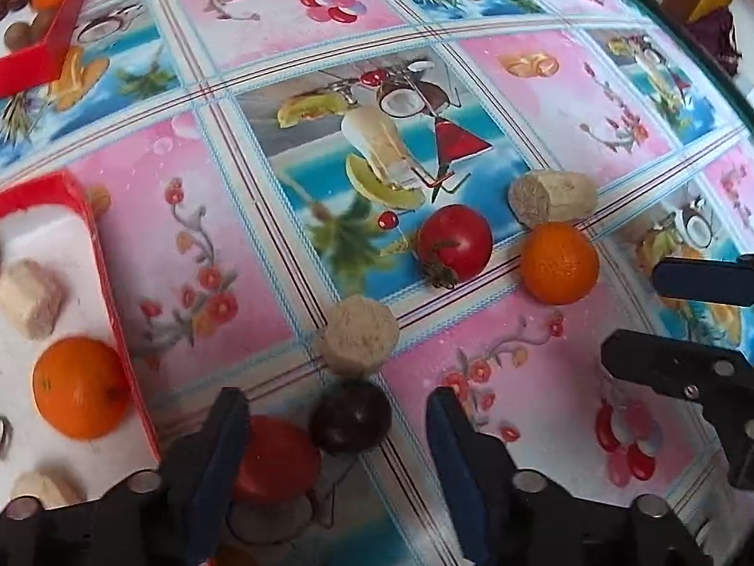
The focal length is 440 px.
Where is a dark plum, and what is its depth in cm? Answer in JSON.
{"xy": [350, 416], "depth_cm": 13.1}
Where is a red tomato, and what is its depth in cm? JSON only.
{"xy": [277, 461], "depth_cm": 12.5}
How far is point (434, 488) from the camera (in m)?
0.15
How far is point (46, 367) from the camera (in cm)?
11.8
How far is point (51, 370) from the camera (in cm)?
11.8
